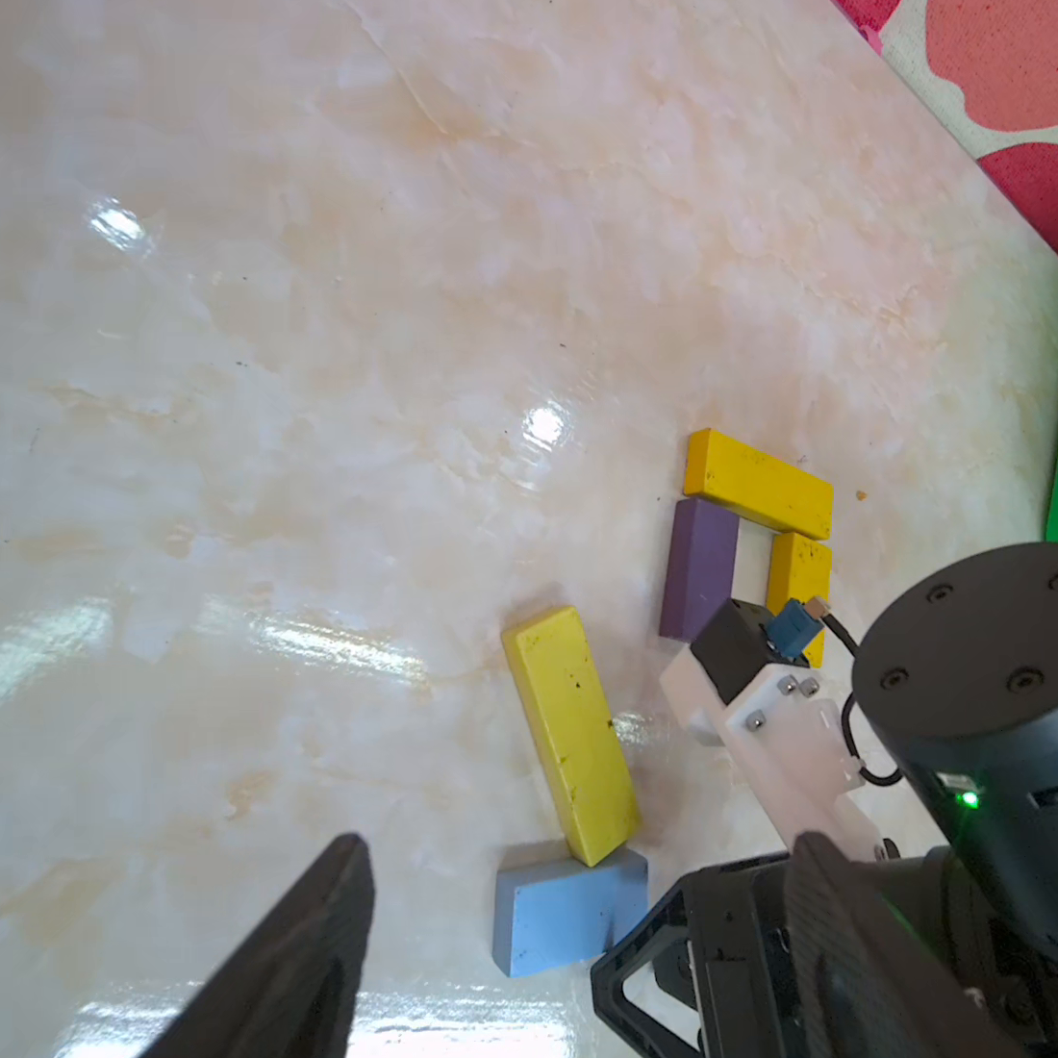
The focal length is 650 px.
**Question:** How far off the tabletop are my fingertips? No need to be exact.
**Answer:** 15 centimeters

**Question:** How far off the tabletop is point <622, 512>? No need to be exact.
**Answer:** 0 centimeters

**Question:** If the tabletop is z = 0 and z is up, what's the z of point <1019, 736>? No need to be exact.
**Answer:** 17 centimeters

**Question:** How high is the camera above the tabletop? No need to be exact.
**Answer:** 23 centimeters

